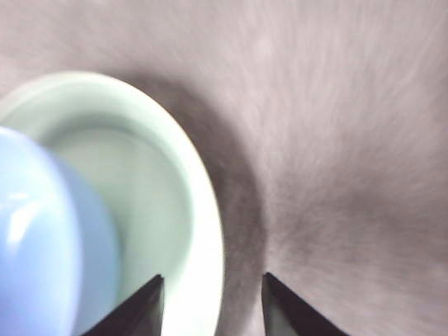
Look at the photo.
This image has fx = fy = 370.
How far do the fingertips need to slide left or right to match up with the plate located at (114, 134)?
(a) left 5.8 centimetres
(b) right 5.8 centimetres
(a)
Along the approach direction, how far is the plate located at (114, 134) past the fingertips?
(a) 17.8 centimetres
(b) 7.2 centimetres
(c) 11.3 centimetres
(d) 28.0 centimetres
(c)
